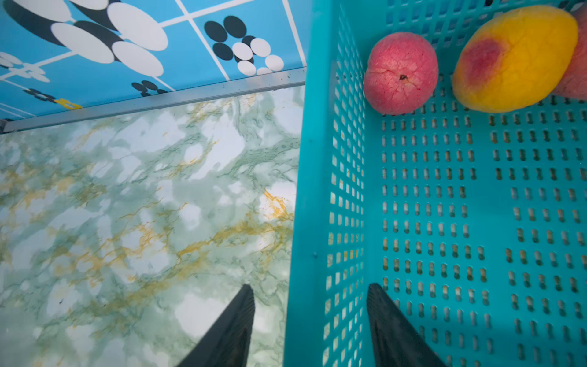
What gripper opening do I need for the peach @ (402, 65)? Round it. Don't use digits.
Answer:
Two inches.
